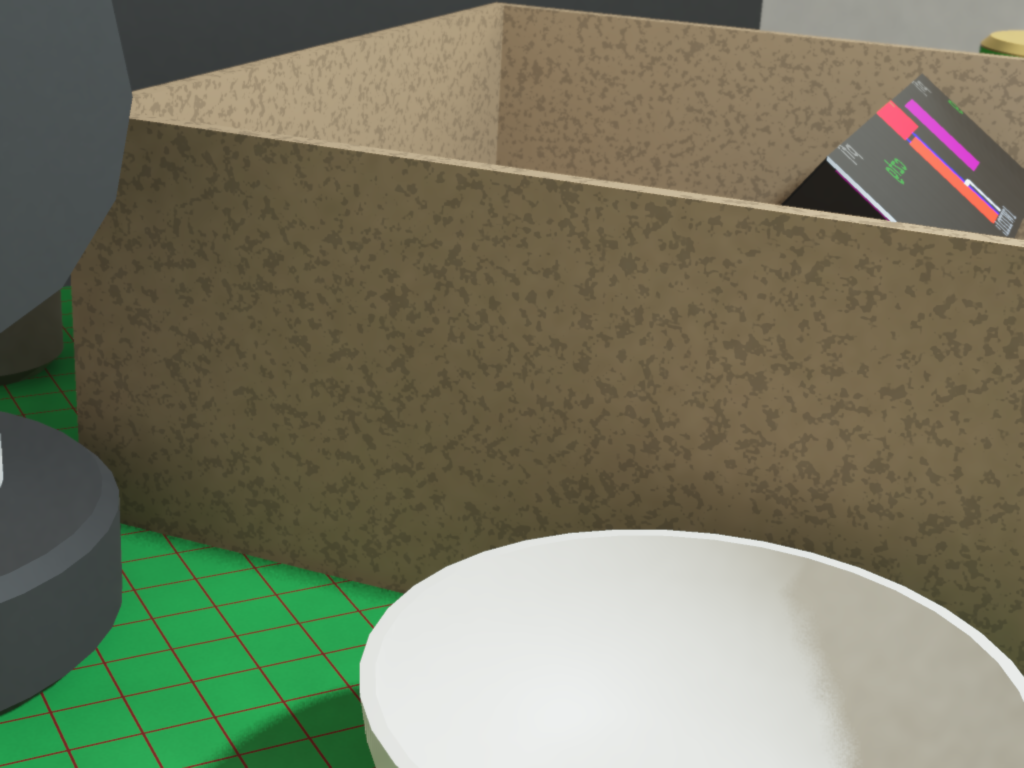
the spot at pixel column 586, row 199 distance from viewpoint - 14.8 in
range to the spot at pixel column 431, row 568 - 16.8 in
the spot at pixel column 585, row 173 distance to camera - 27.2 in
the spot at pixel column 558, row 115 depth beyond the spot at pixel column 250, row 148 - 11.0 in
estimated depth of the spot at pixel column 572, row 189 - 14.8 in
